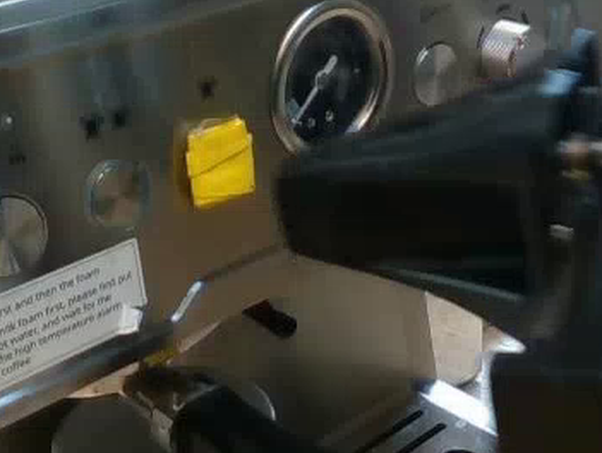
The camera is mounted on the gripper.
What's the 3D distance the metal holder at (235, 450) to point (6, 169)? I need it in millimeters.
Approximately 101 mm.

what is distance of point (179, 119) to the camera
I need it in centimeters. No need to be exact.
26 cm.

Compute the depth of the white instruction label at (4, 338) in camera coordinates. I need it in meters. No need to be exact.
It's about 0.24 m away.

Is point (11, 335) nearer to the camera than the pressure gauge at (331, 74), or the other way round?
Looks like point (11, 335).

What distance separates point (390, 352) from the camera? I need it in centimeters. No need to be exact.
Close to 53 cm.

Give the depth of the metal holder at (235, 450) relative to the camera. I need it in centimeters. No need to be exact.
Approximately 28 cm.

